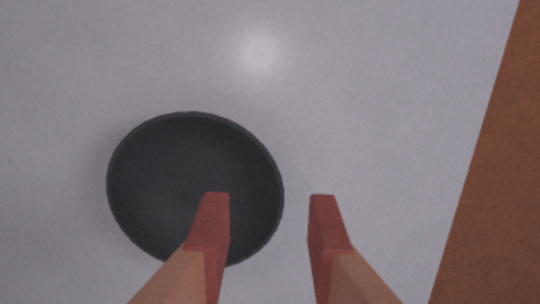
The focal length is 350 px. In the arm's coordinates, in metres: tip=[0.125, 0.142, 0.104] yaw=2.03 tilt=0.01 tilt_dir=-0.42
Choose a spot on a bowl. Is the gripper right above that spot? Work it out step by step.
Bowl: pixel (179, 174)
Spot straight below the gripper: (272, 123)
Offset right in the image ≈ -0.072 m
Offset up in the image ≈ -0.042 m
Image right, in the arm's axes = (cos(yaw), sin(yaw)) = (cos(2.03), sin(2.03)) = (-0.443, 0.896)
Image up, in the arm's axes = (-sin(yaw), cos(yaw)) = (-0.896, -0.443)
Move = offset right · image right + offset up · image up = -0.072 · (-0.443, 0.896) + (-0.042) · (-0.896, -0.443) = (0.070, -0.046) m
Goal = tip + move = (0.125, 0.142) + (0.070, -0.046) = (0.195, 0.096) m
Distance to move = √(0.070² + (-0.046)²) = 0.084 m
Lined up (within 0.02 m)? 0.084 ≥ 0.02, so no
